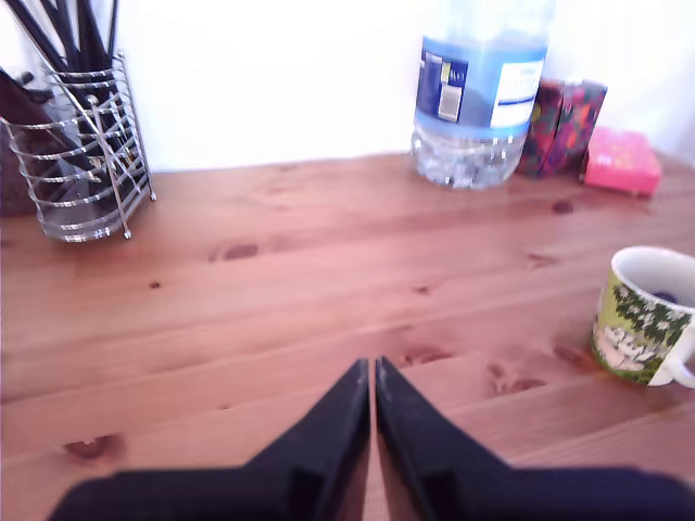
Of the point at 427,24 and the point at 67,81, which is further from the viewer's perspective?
the point at 427,24

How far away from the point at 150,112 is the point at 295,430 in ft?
1.998

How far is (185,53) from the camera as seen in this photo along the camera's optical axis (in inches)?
22.90

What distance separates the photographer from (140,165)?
58.8 centimetres

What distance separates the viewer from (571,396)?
36.9cm

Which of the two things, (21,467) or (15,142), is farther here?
(15,142)

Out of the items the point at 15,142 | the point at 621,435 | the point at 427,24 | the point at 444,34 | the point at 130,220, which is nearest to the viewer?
the point at 621,435

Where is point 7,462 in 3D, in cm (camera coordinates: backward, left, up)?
(-30.2, 21.2, -12.3)

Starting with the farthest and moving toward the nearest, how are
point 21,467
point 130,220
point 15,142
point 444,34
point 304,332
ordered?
point 444,34 > point 130,220 > point 15,142 > point 304,332 > point 21,467

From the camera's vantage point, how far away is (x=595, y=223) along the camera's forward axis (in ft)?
1.955

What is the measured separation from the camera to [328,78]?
25.83 inches

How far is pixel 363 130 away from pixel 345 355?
0.423 m

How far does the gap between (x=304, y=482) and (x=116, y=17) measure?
61.7cm

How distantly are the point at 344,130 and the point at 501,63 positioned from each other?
0.783ft

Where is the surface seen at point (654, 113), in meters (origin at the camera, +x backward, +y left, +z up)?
(-0.867, -0.534, 0.267)

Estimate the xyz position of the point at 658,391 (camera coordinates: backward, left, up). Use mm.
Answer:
(-377, -236, -97)

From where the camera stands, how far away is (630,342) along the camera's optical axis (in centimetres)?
36.8

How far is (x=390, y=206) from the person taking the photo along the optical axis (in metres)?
0.606

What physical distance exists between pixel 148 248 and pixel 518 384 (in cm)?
37.7

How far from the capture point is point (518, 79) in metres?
0.567

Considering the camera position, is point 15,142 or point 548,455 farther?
point 15,142

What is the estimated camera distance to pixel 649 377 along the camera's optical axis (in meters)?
0.377

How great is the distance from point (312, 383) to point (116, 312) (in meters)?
0.187
